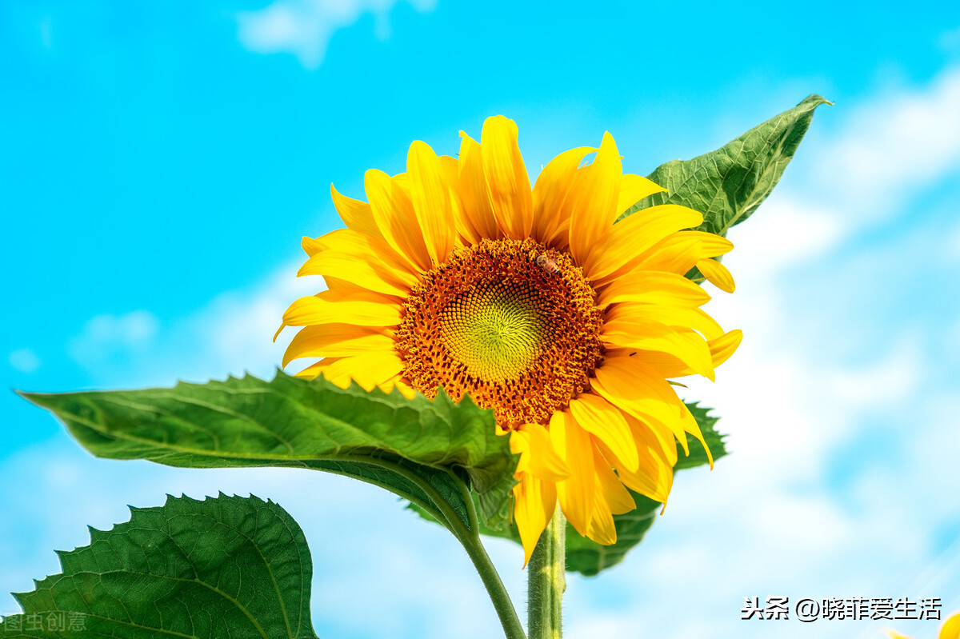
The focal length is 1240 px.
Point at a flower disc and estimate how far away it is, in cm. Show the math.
Pixel: (502, 329)
Edges: (400, 325), (598, 335)
Size in pixels = sqrt((598 - 400)^2 + (335 - 325)^2) = 198 px
True size: about 8.4 cm
Distance = focal length * true size / size in pixels = 1240 * 8.4 / 198 = 52.6 cm
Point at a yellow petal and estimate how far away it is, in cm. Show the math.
Pixel: (595, 201)
Edges: (578, 263), (611, 135)
Size in pixels = sqrt((611 - 578)^2 + (263 - 135)^2) = 132 px
True size: about 5.4 cm
Distance = focal length * true size / size in pixels = 1240 * 5.4 / 132 = 50.7 cm
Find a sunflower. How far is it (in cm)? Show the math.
Pixel: (526, 312)
Edges: (334, 205), (710, 461)
Size in pixels = sqrt((710 - 334)^2 + (461 - 205)^2) = 455 px
True size: about 18.8 cm
Distance = focal length * true size / size in pixels = 1240 * 18.8 / 455 = 51.2 cm
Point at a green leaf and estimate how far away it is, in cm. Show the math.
Pixel: (303, 437)
Edges: (23, 394), (514, 464)
Size in pixels = sqrt((514 - 23)^2 + (464 - 394)^2) = 496 px
True size: about 17.2 cm
Distance = focal length * true size / size in pixels = 1240 * 17.2 / 496 = 43.0 cm
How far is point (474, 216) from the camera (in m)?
0.527
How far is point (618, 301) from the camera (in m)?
0.506
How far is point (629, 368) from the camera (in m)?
0.496
